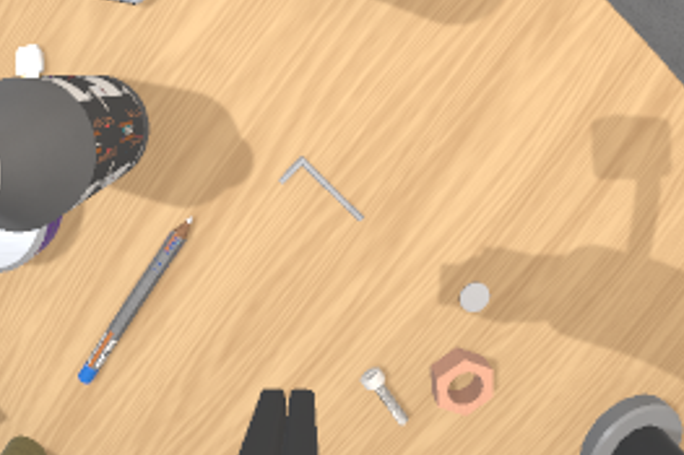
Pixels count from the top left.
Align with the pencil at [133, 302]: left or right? left
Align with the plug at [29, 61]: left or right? left
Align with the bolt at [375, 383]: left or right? right
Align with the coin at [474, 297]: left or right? right
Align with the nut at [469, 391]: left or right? right
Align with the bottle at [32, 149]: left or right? left
